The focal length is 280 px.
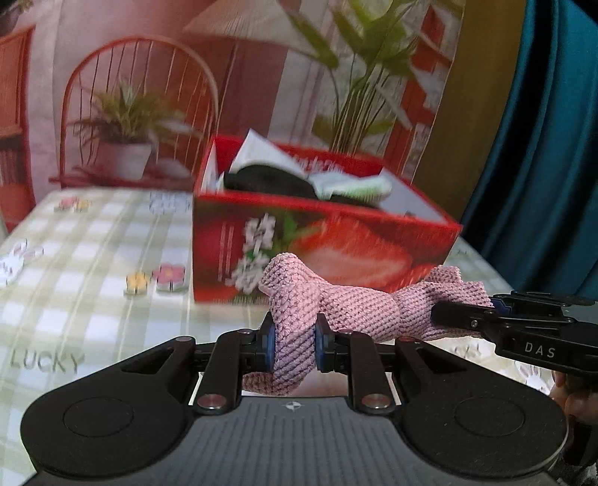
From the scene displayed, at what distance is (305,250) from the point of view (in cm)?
26.3

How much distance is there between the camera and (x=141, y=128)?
48.4 centimetres

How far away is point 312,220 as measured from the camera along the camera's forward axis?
0.805ft

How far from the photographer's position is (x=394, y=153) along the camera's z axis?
0.601 m

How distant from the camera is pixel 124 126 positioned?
473mm

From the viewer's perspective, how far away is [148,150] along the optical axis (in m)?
0.515

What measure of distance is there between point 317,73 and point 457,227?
0.409m

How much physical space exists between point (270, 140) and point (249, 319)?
409 millimetres

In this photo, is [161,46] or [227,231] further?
[161,46]

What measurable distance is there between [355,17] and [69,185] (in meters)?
0.766

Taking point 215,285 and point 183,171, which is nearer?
point 215,285

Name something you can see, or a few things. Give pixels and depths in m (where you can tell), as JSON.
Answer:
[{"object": "pink knitted cloth", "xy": [355, 307]}, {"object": "blue curtain", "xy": [553, 131]}, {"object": "tabletop", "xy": [93, 269], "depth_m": 0.272}, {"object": "red box", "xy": [325, 254], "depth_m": 0.270}]

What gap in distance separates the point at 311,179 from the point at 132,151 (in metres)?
0.416

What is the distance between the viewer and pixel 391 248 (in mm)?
282

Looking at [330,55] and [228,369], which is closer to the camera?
[228,369]

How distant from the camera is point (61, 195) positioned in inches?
14.70

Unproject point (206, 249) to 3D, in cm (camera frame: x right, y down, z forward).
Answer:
(-8.1, -0.1, 24.3)

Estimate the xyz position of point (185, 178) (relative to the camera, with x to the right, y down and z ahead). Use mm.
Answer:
(-243, -160, 570)
